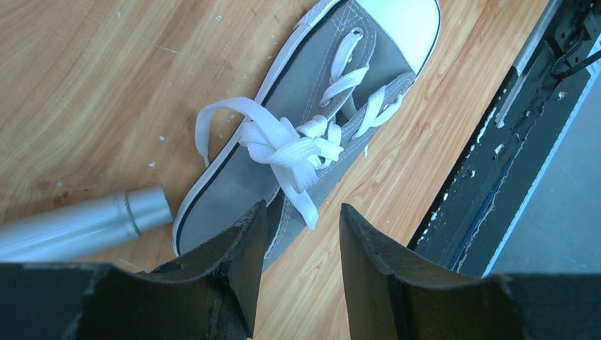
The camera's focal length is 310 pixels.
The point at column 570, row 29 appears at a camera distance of 33.2cm.
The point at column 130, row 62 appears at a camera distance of 18.2cm.
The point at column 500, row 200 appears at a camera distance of 34.6cm.
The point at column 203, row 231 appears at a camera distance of 18.0cm.
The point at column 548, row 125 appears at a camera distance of 35.7cm.
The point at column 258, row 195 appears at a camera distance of 18.5cm.
